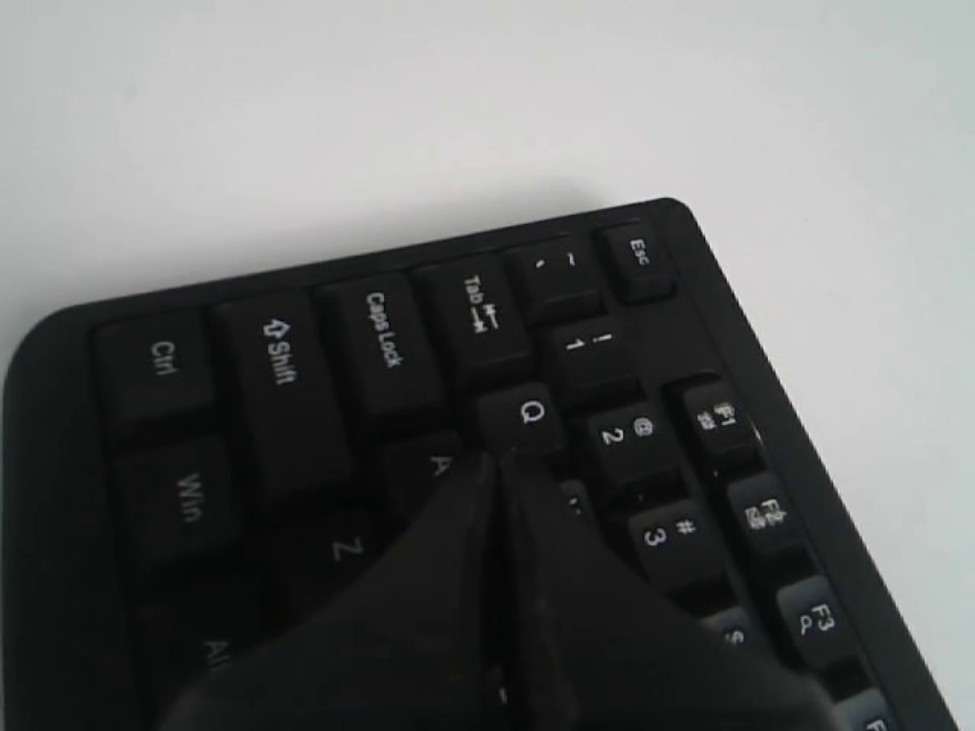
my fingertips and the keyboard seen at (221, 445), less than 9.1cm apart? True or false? true
